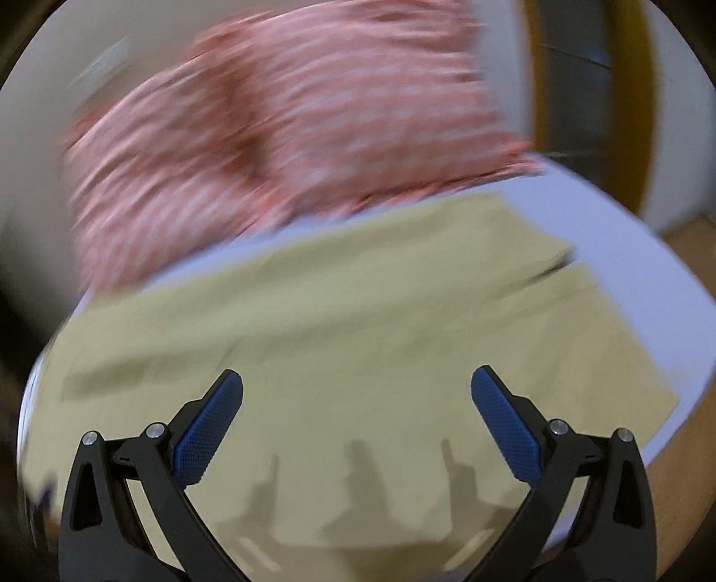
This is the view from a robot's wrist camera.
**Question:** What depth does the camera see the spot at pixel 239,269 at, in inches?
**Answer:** 11.6 in

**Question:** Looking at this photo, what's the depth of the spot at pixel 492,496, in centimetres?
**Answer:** 11.2 cm

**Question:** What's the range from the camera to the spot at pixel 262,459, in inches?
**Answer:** 6.2 in

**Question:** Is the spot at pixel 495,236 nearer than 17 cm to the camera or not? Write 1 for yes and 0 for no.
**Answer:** 0

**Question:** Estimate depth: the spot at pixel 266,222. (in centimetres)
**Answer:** 38.4 cm

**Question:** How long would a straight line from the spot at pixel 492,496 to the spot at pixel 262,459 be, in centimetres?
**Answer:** 15.2 cm

